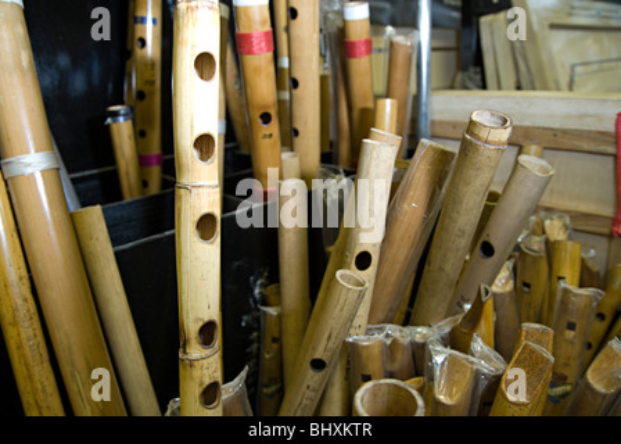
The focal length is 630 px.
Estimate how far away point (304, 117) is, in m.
0.608
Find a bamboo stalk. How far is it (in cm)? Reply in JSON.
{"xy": [460, 214], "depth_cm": 50.1}
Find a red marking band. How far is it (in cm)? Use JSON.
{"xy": [255, 42], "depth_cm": 54.3}
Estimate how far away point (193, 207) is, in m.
0.405
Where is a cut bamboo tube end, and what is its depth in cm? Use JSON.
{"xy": [387, 400], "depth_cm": 42.8}
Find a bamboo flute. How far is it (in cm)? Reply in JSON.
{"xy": [293, 261], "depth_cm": 56.9}
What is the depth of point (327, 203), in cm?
59.0
